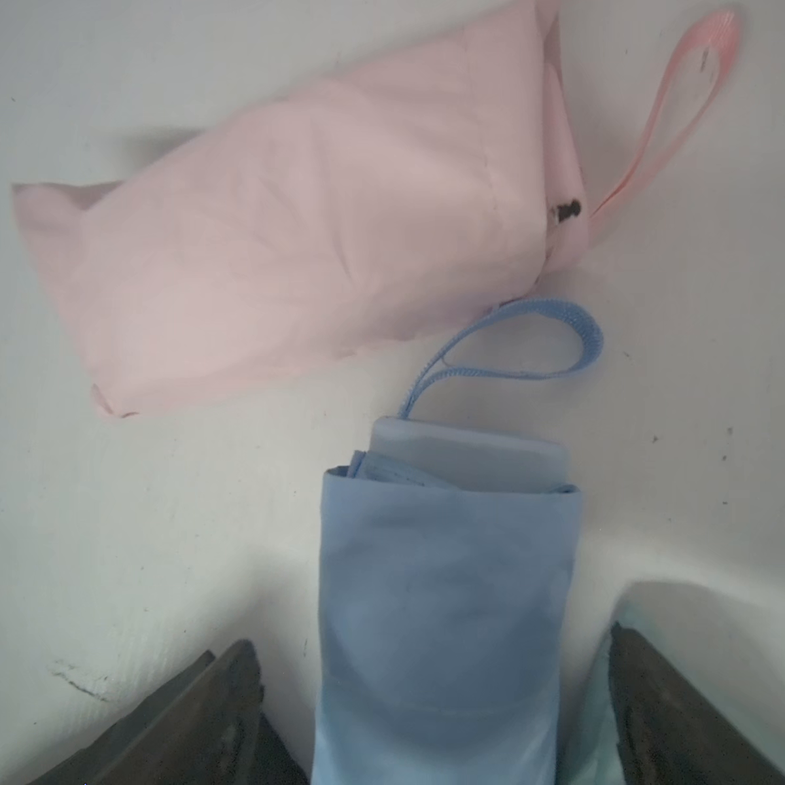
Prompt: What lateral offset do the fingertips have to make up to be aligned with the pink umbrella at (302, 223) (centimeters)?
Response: Left: 2.6 centimeters.

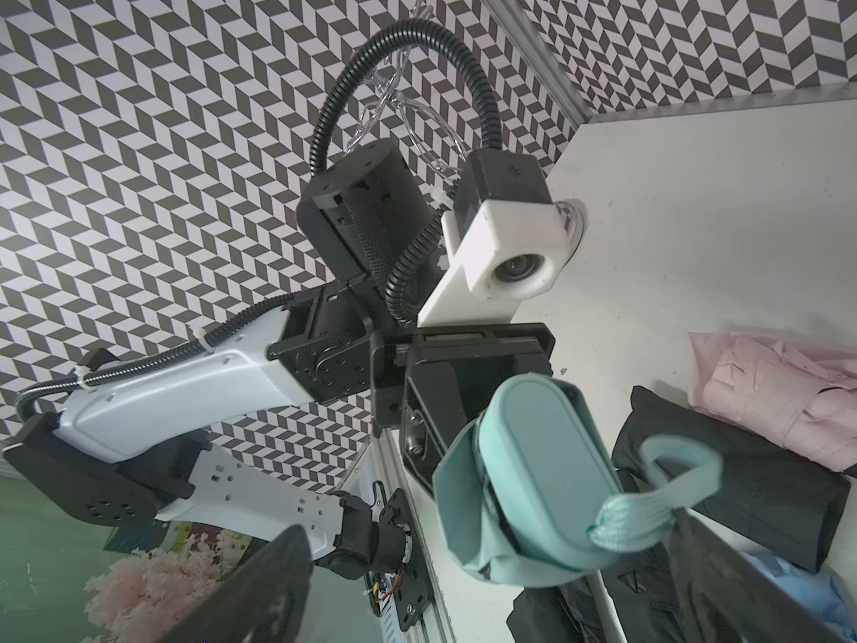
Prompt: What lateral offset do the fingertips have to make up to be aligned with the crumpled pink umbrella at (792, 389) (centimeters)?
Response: Right: 24.4 centimeters.

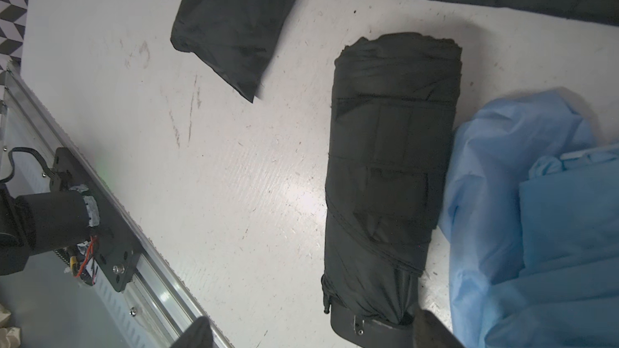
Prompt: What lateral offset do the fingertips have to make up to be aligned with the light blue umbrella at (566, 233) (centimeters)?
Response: Right: 10.2 centimeters.

